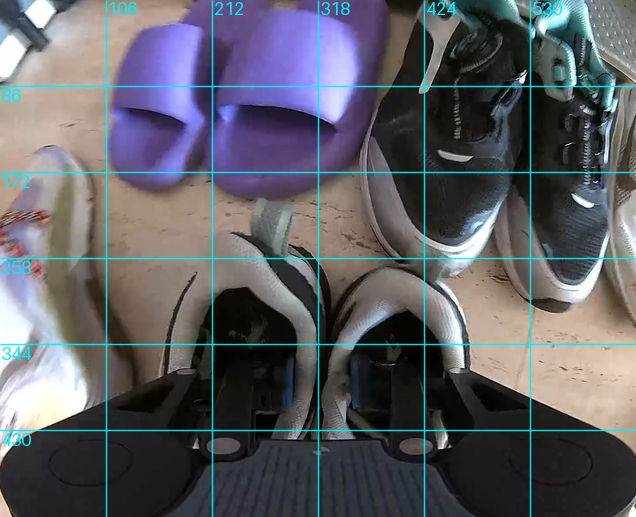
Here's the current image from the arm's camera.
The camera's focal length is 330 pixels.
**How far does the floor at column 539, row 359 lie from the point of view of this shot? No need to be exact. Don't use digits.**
two hundred three millimetres

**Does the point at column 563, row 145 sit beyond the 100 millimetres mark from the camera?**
yes

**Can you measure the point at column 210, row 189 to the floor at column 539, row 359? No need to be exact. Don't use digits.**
two hundred ninety-two millimetres

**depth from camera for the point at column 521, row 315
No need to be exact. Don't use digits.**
two hundred ten millimetres

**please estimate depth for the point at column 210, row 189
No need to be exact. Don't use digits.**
two hundred forty-seven millimetres

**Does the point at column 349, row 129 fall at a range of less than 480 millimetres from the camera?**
yes

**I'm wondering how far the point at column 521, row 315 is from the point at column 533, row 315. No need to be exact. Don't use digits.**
twelve millimetres

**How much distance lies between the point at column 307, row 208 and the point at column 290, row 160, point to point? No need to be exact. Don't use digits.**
thirty-seven millimetres

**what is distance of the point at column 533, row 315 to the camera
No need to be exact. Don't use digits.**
two hundred nine millimetres

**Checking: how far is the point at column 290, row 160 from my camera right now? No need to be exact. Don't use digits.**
two hundred twenty-three millimetres

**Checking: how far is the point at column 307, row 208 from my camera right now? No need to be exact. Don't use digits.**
two hundred thirty-seven millimetres

